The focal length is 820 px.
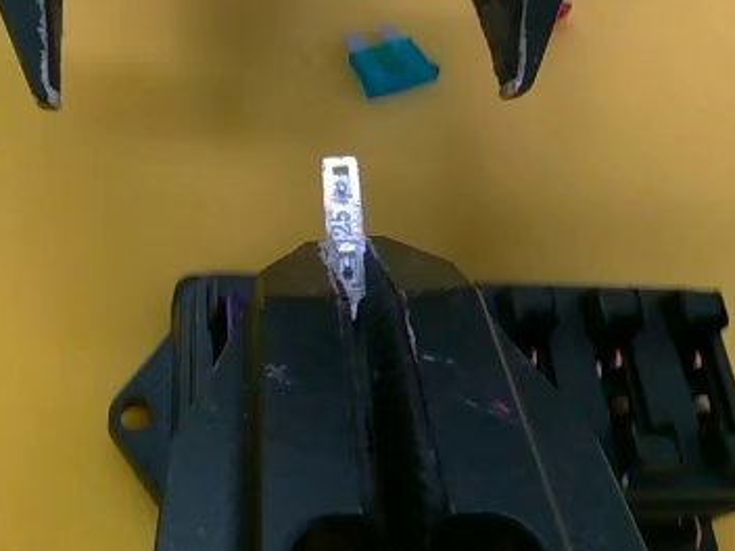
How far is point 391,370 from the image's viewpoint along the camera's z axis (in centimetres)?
7.4

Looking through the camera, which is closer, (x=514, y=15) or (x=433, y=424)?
(x=433, y=424)

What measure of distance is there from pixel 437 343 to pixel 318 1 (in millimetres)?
155

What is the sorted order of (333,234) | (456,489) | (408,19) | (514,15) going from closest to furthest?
(456,489), (333,234), (514,15), (408,19)

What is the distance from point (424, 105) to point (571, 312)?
0.235 feet

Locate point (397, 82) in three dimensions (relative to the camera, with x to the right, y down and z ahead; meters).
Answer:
(0.007, -0.046, 0.196)

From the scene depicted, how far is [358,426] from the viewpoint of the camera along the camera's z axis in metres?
0.07

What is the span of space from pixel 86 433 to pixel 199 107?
0.08m

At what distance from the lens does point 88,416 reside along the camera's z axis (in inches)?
5.81

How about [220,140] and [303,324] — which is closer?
[303,324]

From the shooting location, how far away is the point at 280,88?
0.19 metres

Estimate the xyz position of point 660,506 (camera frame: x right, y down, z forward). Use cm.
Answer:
(4.8, 3.7, 14.6)

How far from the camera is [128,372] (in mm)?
153

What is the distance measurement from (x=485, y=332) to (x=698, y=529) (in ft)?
0.33

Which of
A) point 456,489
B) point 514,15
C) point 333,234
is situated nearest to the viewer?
point 456,489

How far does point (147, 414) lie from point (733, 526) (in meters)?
0.12

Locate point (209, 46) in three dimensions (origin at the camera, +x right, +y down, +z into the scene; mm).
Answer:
(-38, -54, 190)

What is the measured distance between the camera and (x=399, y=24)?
209mm

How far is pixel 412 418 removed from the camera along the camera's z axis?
6.7 centimetres

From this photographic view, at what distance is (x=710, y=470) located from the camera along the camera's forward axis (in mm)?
146

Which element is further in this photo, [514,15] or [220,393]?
[514,15]

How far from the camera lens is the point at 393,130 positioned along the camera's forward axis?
195 millimetres
